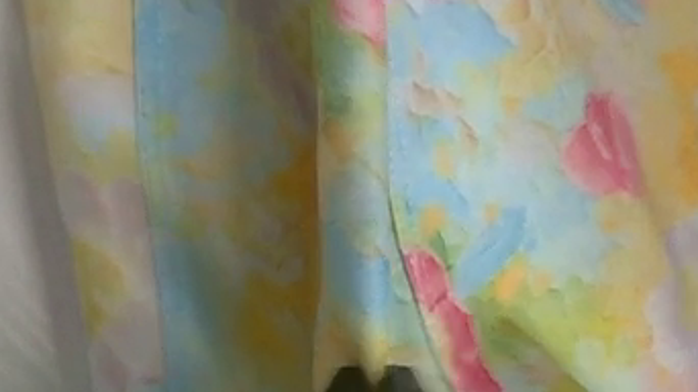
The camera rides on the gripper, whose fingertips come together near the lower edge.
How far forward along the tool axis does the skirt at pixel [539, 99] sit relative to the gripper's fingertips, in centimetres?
9.4 cm.
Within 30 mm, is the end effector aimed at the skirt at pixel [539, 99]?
No.
